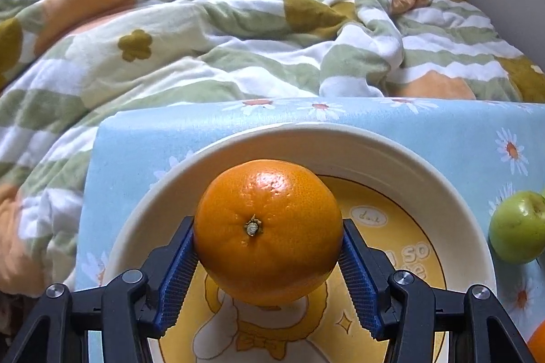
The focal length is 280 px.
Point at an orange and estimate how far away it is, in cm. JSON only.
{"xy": [267, 222], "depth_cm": 8.5}
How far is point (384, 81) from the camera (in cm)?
40.8
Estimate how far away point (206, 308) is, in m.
0.122
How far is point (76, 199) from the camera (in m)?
0.294
